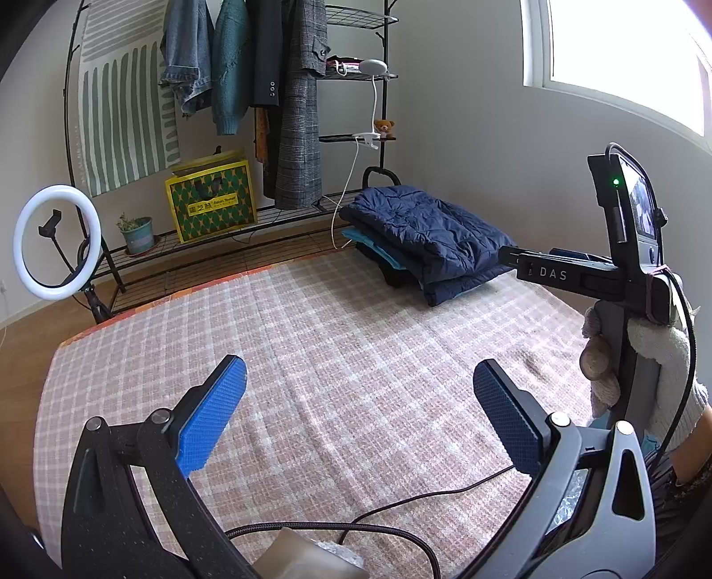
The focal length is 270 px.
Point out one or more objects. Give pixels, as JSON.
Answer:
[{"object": "black cable", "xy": [395, 504]}, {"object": "ring light", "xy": [56, 243]}]

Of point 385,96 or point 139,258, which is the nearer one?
point 139,258

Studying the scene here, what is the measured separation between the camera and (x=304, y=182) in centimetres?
87.8

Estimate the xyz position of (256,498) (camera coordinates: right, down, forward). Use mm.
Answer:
(-104, 222, 208)

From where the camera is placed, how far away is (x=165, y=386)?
1.016ft

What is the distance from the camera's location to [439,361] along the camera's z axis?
37.7 centimetres

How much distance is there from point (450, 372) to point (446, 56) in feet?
4.970

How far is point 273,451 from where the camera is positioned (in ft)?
0.844

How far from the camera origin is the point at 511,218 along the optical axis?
109.2cm

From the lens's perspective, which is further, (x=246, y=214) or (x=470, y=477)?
(x=246, y=214)

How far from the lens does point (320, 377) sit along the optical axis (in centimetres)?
35.4

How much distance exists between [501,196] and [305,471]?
50.55 inches

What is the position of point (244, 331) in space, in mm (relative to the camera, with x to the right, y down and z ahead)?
(-182, 76, 418)

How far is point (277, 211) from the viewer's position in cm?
113.3

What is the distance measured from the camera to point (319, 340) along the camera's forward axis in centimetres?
41.0

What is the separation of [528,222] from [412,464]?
3.701ft

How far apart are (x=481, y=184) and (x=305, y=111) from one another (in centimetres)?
90.0

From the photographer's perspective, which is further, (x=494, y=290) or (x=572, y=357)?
(x=494, y=290)
